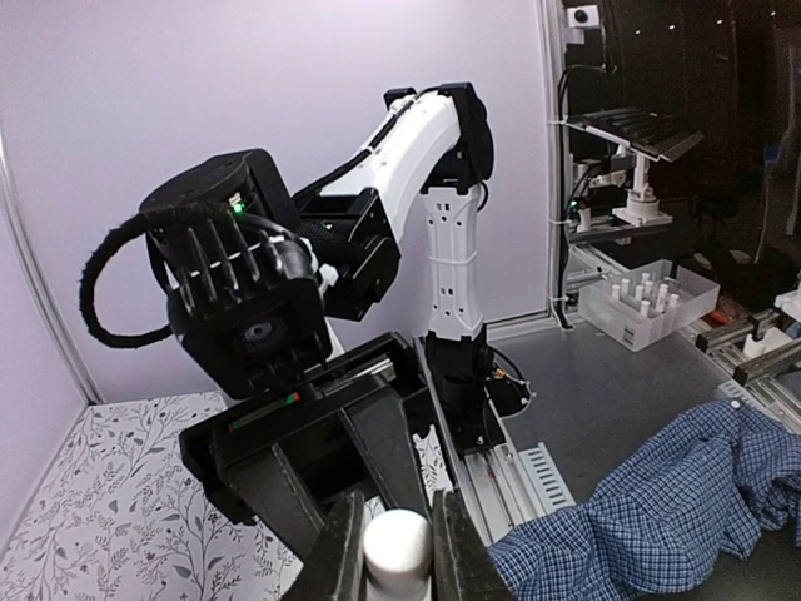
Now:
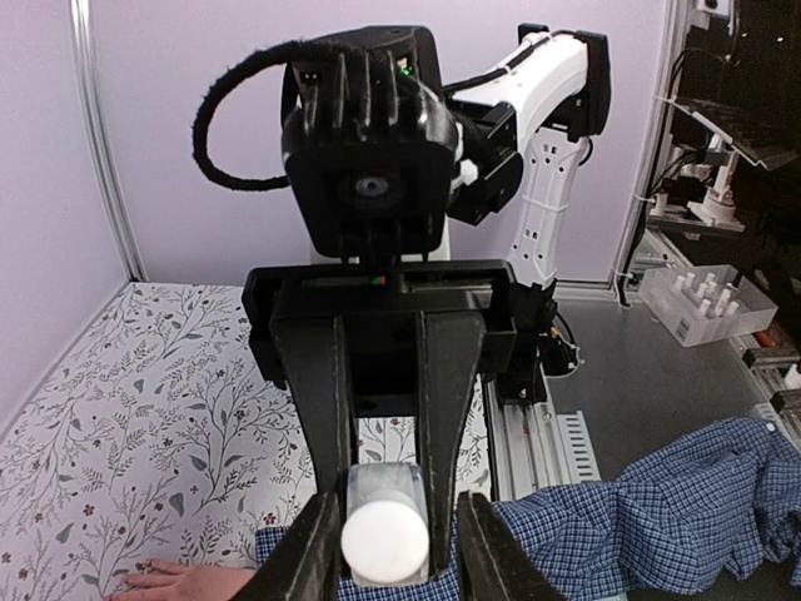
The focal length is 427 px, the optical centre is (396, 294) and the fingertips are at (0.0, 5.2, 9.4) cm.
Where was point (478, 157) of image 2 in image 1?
[342, 258]
